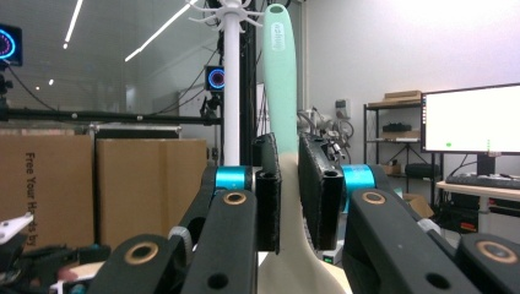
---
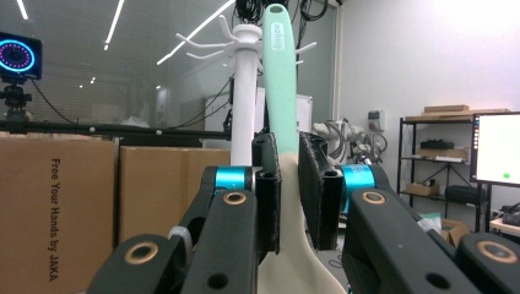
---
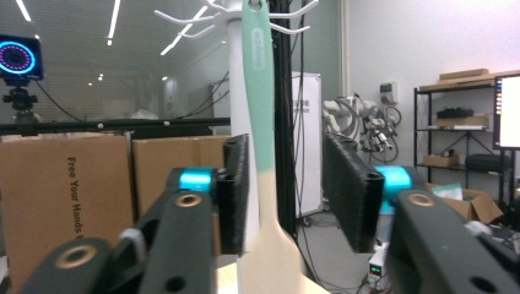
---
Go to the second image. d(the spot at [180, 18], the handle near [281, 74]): 3.20 m
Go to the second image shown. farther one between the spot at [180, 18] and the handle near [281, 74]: The spot at [180, 18]
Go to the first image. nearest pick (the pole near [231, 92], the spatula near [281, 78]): The spatula
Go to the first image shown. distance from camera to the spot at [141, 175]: 1.86 m
